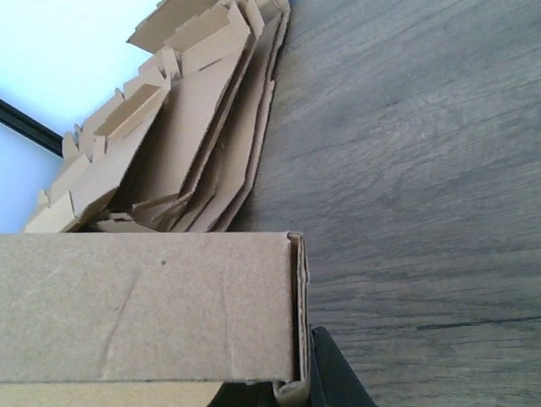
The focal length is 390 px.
The spot at (24,27) lies at roughly 60 centimeters from the camera.
The spot at (498,70) lies at roughly 22 centimeters from the camera.
The spot at (449,179) appears at a camera distance of 21 centimeters.
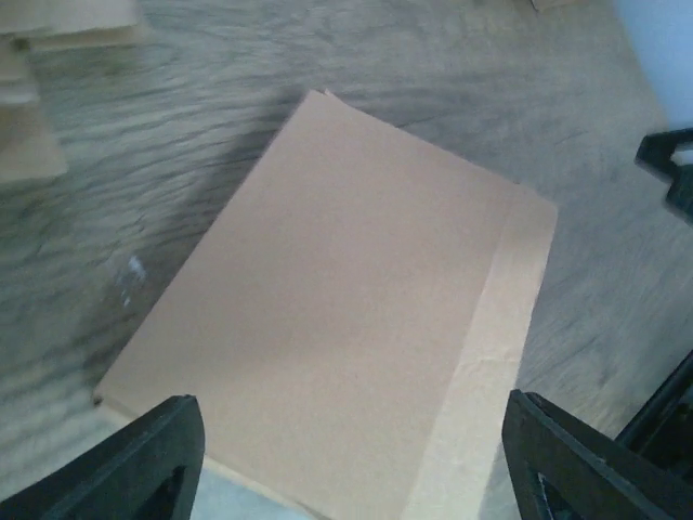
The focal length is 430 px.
The spot at (433,237) lies at roughly 22 centimeters from the camera.
The spot at (193,172) lies at roughly 24 centimeters from the camera.
The spot at (475,203) appears at a camera distance of 23 centimeters.
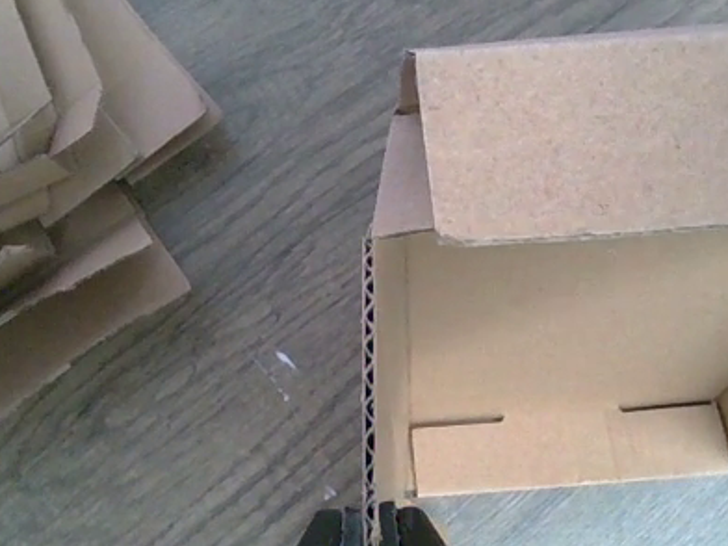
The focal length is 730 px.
The spot at (13,162) lies at roughly 33 centimeters from the camera.
The spot at (390,62) lies at roughly 38 centimeters from the camera.
The spot at (299,496) appears at a camera distance of 32 centimeters.
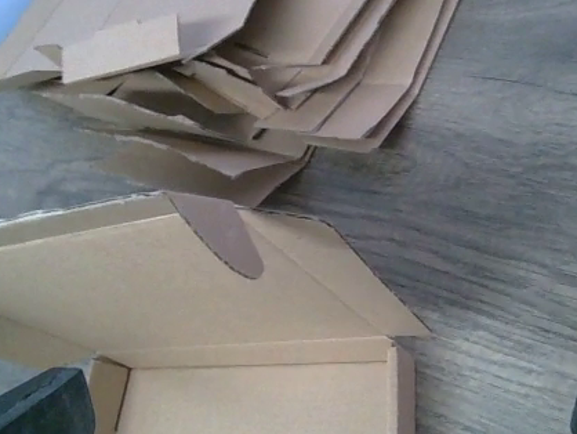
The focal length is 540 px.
The spot at (474,303) lies at roughly 27 centimeters from the camera.
The spot at (367,183) lies at roughly 34 centimeters from the camera.
The spot at (544,173) appears at a camera distance of 28 centimeters.
